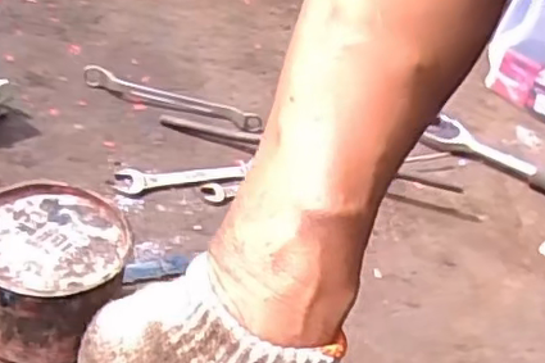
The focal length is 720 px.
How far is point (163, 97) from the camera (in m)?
0.880
